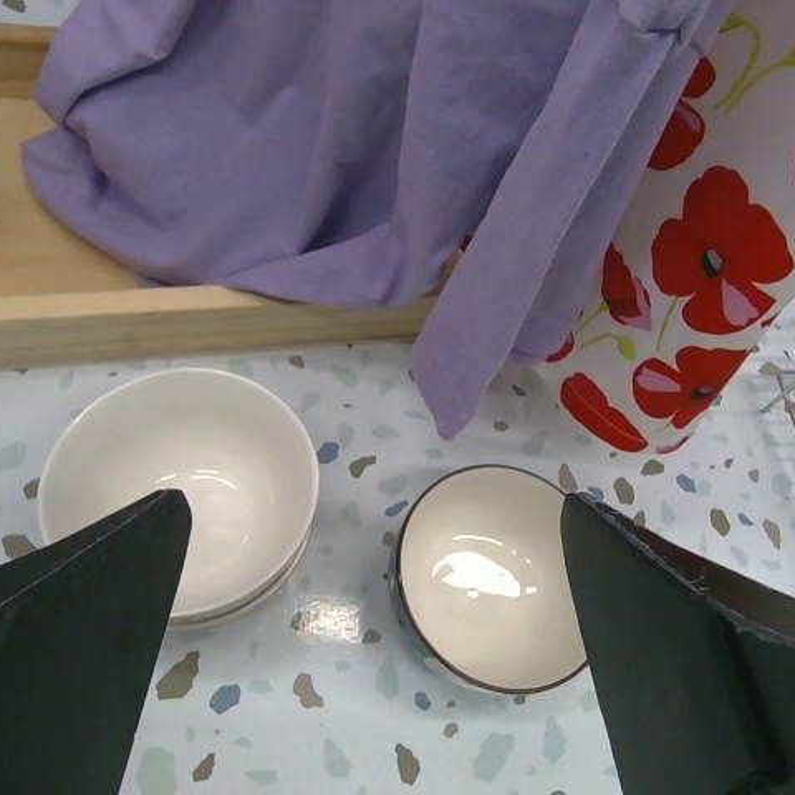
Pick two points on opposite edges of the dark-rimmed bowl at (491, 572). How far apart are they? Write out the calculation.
Actual size: about 11.6 cm
Edge pixels: (465, 469), (498, 692)
Size in pixels = sqrt((498 - 465)^2 + (692 - 469)^2) = 225 px
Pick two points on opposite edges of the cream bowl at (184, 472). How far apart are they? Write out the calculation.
Actual size: about 11.8 cm
Edge pixels: (78, 416), (298, 558)
Size in pixels = sqrt((298 - 78)^2 + (558 - 416)^2) = 262 px
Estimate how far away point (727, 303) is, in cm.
25.0
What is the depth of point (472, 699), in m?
0.347
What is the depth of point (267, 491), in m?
0.323
